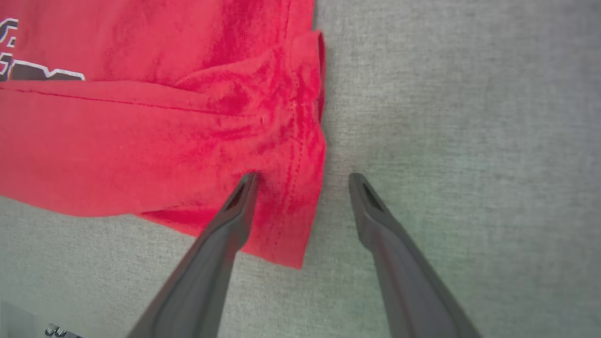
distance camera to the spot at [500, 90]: 3.7 inches
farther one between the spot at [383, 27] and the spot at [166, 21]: the spot at [166, 21]
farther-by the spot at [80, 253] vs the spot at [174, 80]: 1.1 inches
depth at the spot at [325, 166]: 4.4 inches
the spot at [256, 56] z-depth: 4.5 inches
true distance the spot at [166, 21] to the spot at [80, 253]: 6.4 inches
